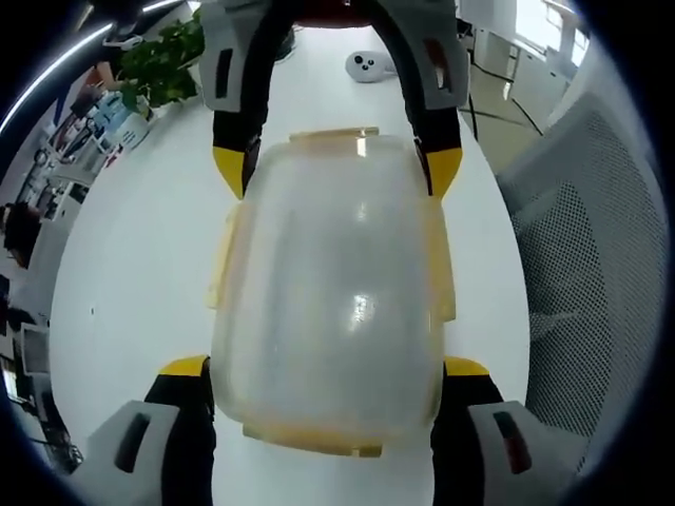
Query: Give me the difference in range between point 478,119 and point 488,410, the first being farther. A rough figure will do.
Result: 1.24 m
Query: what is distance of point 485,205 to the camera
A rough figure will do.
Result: 0.18 m
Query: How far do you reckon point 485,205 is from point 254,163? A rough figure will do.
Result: 0.21 m
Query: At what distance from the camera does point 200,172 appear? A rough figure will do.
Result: 0.26 m
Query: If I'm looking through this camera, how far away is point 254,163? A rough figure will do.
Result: 0.12 m
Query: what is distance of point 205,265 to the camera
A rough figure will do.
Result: 0.20 m
